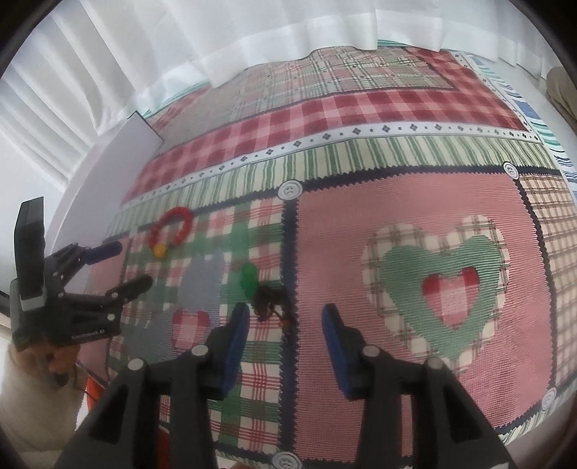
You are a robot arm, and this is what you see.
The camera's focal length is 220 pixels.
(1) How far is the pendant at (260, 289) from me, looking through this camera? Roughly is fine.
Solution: 17 centimeters.
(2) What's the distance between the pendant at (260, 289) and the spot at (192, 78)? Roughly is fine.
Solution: 63 centimeters.
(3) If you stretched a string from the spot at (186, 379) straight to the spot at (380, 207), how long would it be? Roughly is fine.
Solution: 17 centimeters.
